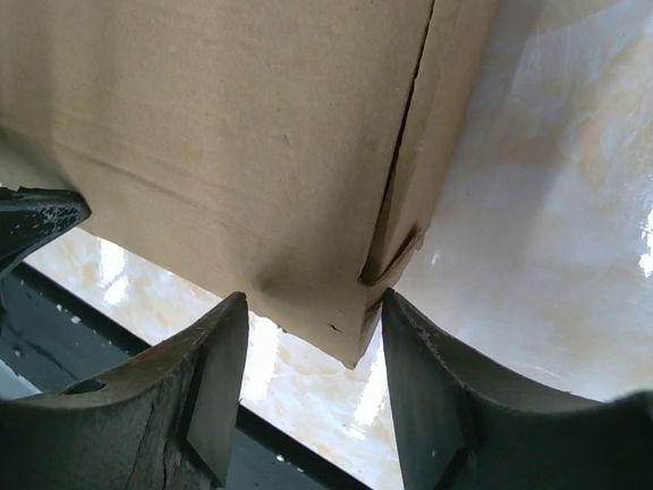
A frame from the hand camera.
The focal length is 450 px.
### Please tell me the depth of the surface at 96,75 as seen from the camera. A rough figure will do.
It's about 14 centimeters away.

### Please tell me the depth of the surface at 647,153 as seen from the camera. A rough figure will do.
It's about 13 centimeters away.

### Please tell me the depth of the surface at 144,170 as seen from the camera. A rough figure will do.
It's about 15 centimeters away.

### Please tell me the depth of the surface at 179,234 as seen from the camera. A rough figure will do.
It's about 15 centimeters away.

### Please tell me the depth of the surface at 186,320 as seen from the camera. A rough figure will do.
It's about 27 centimeters away.

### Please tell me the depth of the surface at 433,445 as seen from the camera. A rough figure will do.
It's about 8 centimeters away.

